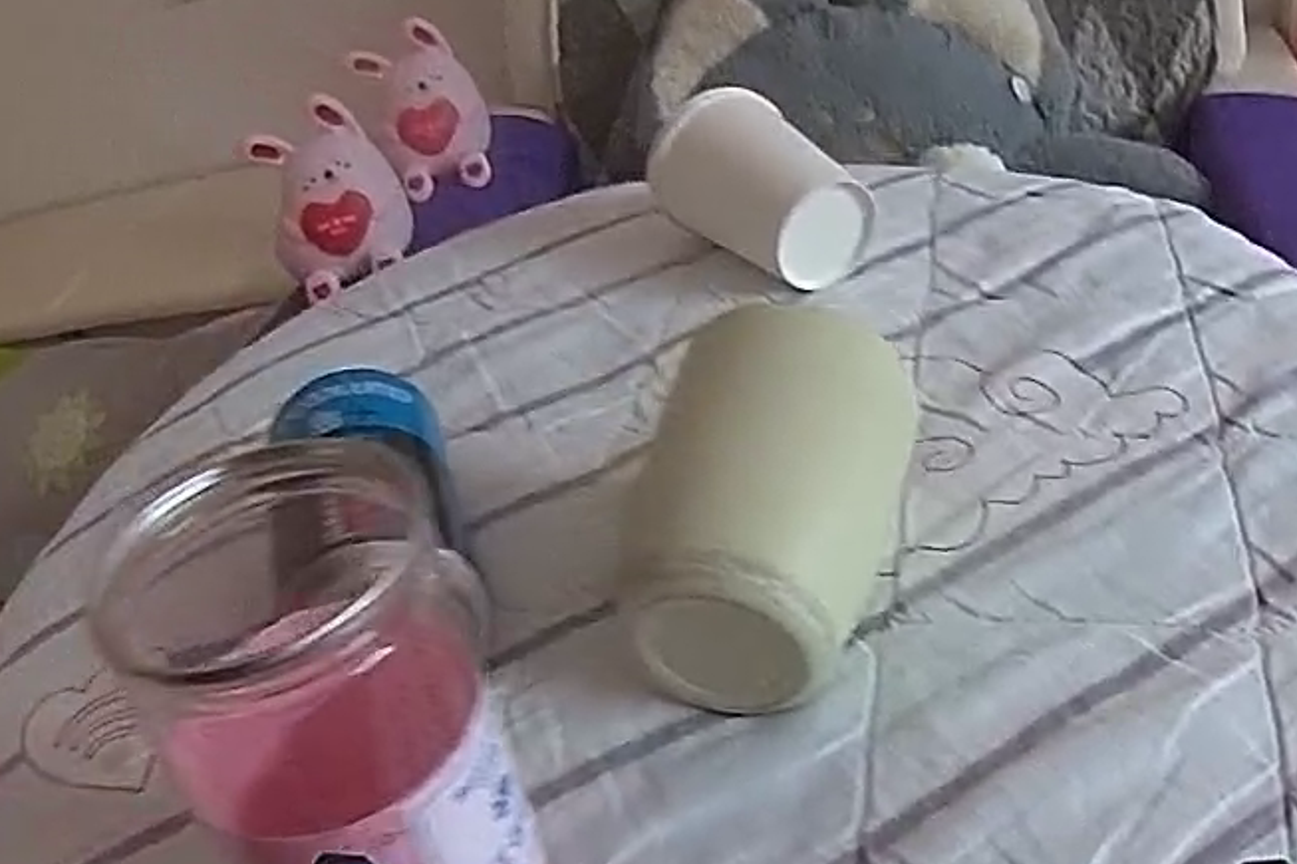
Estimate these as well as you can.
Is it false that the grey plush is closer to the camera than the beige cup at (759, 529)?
Yes
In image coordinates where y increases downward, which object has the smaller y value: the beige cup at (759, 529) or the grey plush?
The grey plush
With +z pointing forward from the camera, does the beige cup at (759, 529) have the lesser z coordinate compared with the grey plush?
Yes
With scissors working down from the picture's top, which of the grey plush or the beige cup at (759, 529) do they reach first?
The grey plush
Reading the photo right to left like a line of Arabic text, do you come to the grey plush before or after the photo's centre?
Before
